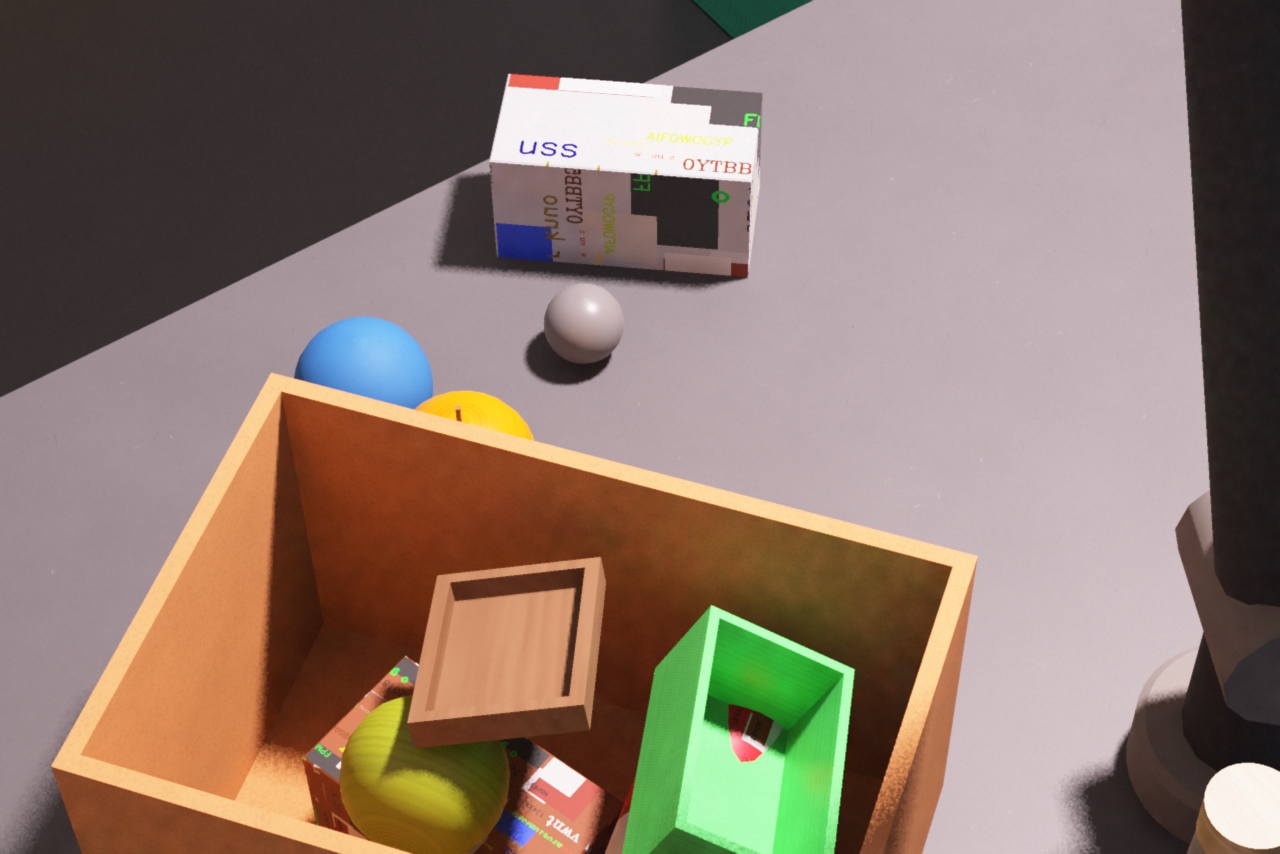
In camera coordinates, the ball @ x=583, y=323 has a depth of 1.27 m.
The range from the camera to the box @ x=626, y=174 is 1.29 m.
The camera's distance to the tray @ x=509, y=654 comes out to 1.03 m.
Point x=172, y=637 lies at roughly 1.02 m from the camera.
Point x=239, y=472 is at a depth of 1.05 m.
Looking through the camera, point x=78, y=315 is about 2.40 m away.
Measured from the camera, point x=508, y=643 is 1.03 m away.
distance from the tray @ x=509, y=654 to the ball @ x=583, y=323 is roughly 0.28 m
